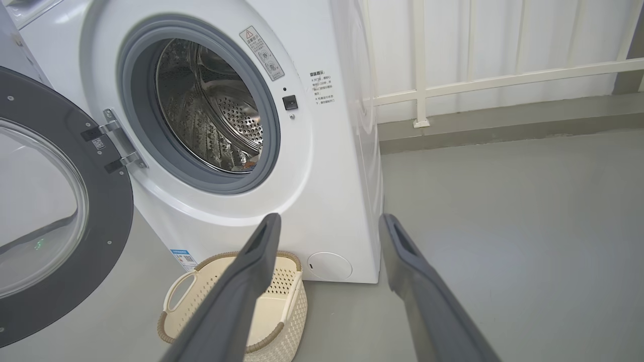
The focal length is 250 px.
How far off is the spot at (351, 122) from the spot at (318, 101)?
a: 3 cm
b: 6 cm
b
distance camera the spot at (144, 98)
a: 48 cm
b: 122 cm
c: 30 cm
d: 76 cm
a
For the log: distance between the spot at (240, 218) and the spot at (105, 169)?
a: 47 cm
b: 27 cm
b
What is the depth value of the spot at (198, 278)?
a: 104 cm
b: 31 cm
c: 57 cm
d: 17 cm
c
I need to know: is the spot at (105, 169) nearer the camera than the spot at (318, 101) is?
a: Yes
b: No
b
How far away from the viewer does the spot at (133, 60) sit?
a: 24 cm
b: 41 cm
b
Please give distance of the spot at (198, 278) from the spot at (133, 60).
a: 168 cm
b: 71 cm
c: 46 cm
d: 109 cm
c
